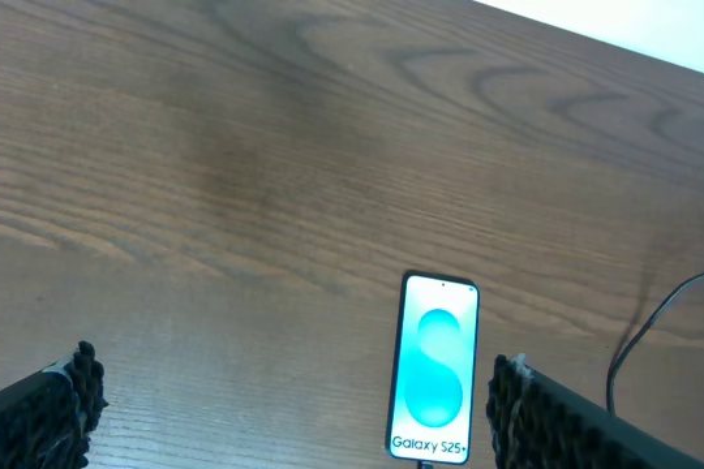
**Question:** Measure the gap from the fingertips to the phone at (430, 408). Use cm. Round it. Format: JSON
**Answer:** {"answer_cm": 32}

